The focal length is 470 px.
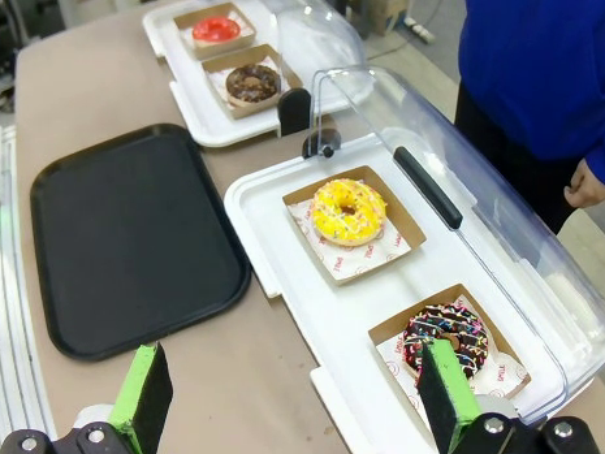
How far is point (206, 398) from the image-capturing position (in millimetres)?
480

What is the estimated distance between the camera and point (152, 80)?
2.617 ft

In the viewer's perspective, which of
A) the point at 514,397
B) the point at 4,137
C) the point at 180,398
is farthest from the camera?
the point at 4,137

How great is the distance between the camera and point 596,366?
447 millimetres

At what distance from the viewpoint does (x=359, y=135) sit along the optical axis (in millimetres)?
686

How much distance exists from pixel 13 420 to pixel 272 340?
410mm

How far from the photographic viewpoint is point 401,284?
55.2 centimetres

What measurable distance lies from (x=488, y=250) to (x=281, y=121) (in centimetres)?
33.4

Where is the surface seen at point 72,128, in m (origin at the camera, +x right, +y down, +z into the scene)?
(-0.395, -0.164, 0.728)

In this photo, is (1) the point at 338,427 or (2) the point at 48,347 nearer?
(1) the point at 338,427

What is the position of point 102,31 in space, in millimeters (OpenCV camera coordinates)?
(-447, -424, 914)

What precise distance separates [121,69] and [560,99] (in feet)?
2.48

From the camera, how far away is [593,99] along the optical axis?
0.51 m

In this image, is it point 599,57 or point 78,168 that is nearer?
point 599,57

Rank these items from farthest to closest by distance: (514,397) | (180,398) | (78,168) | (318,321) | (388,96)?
(78,168), (388,96), (318,321), (180,398), (514,397)

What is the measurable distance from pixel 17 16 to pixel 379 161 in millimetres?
1868

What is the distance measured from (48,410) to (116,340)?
0.586ft

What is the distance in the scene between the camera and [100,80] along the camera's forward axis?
0.80 meters

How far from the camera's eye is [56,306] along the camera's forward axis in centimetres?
54.0

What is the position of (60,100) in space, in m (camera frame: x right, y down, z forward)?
(-0.452, -0.228, 0.775)

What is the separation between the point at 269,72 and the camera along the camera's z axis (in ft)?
2.49

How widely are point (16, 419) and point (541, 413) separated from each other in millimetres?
674
